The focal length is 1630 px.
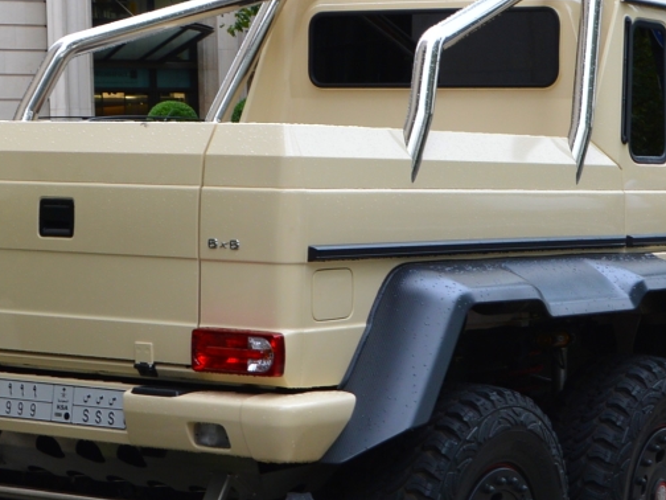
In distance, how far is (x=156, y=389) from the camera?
4.74m

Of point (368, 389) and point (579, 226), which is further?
point (579, 226)

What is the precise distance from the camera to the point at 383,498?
4.78 meters

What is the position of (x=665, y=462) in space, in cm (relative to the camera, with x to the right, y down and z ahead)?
(120, 77, 580)

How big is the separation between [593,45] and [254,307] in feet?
6.03

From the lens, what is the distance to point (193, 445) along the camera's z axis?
182 inches

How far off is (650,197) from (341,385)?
1.85 m

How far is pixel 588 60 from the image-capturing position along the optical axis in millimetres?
5658

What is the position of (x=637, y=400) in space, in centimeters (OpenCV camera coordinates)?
(105, 52, 558)

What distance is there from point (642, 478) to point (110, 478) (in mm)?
1846

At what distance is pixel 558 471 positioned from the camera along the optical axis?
5.21m

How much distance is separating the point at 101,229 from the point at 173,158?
0.33m

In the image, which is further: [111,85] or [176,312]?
[111,85]

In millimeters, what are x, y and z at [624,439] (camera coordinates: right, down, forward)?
(997, 650, 5513)

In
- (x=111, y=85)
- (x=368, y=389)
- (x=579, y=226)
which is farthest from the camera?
(x=111, y=85)

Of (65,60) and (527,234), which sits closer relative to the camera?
(527,234)

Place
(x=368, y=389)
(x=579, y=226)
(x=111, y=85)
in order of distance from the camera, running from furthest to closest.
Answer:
(x=111, y=85), (x=579, y=226), (x=368, y=389)

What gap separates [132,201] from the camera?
477cm

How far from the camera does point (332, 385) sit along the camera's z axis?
4.64 meters

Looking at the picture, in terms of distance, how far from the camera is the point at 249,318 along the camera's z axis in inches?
179

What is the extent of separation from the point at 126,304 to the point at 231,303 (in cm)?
39

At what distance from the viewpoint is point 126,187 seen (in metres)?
4.79

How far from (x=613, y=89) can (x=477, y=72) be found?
59 centimetres
